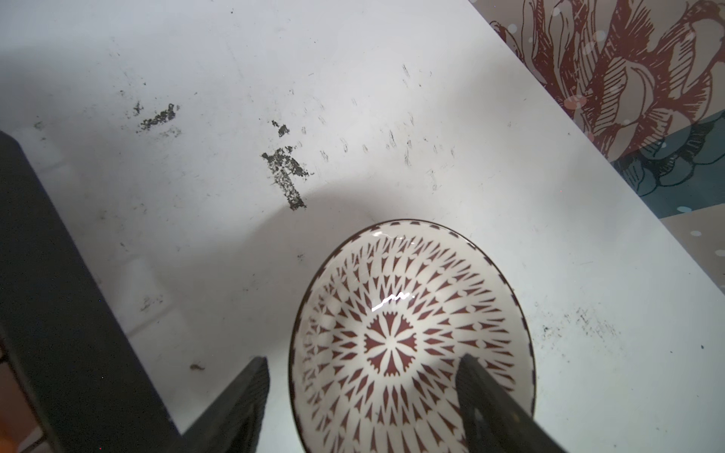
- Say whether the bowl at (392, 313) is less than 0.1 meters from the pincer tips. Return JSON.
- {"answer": true}
